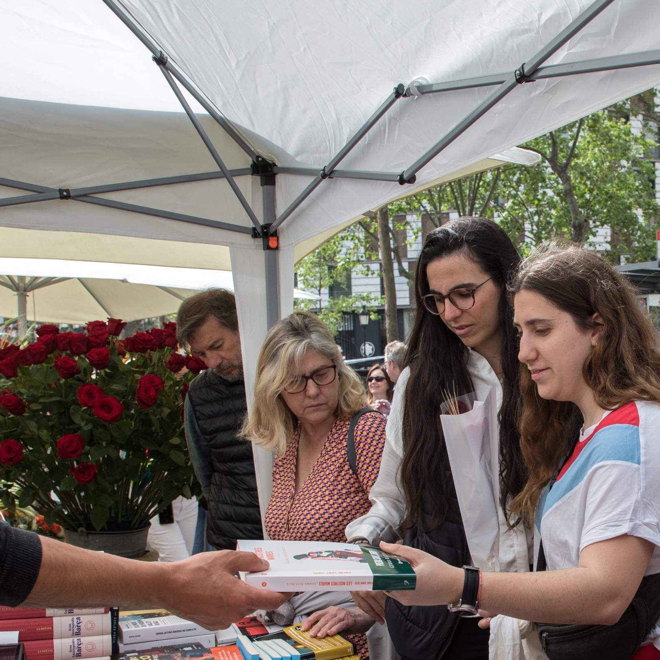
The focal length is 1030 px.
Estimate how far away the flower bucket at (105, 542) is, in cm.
417.2
